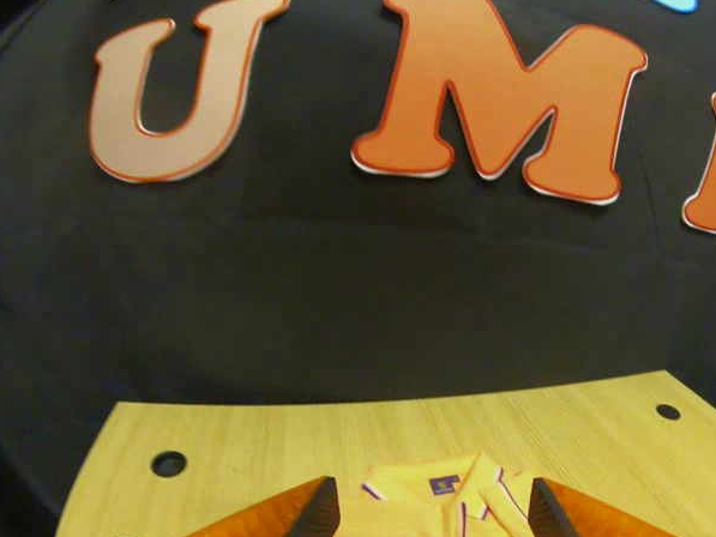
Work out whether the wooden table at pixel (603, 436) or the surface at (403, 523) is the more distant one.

The wooden table at pixel (603, 436)

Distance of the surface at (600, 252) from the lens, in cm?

50.9 centimeters

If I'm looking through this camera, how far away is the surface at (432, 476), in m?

0.416 meters

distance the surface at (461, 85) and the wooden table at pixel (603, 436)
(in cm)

62.0 centimeters

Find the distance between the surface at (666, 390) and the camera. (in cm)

56.3 centimeters

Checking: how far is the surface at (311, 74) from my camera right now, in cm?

42.7 centimeters

